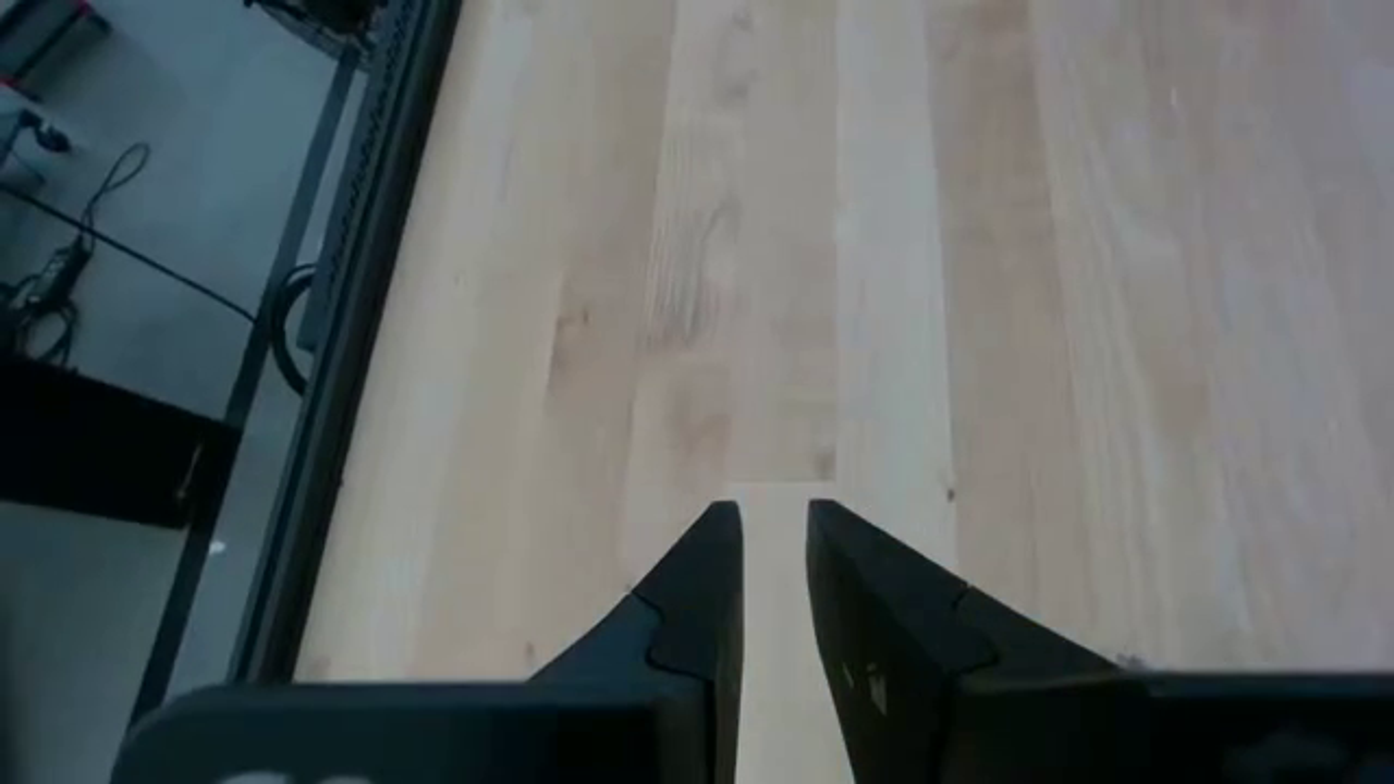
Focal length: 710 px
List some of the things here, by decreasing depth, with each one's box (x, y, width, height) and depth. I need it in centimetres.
- black power cable: [76, 142, 74, 111], 221.3 cm
- black power cable: [270, 266, 44, 130], 157.9 cm

